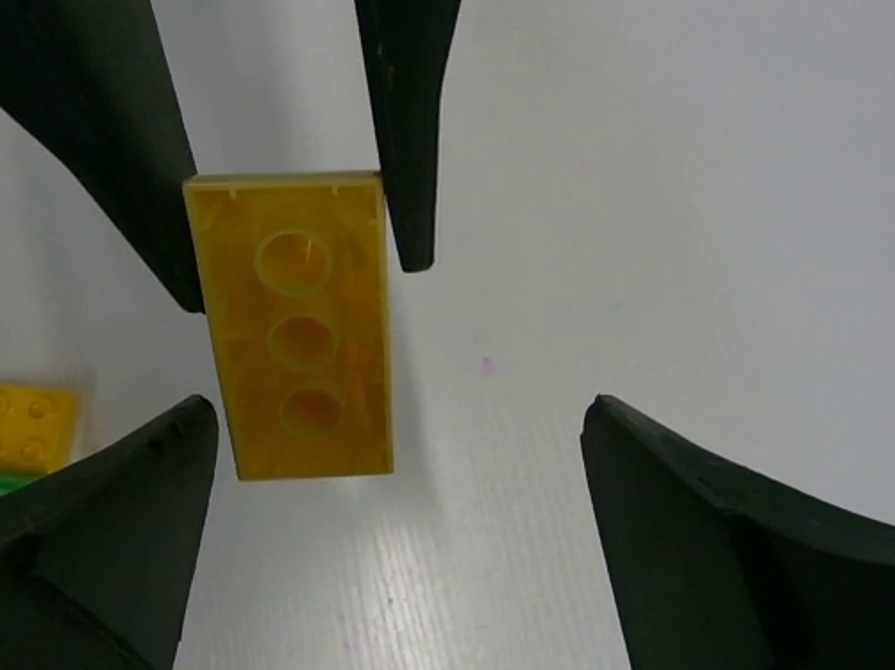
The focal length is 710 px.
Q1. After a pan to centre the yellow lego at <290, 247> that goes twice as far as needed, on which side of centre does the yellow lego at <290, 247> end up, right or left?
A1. Right.

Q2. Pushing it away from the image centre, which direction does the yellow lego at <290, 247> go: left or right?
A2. Left.

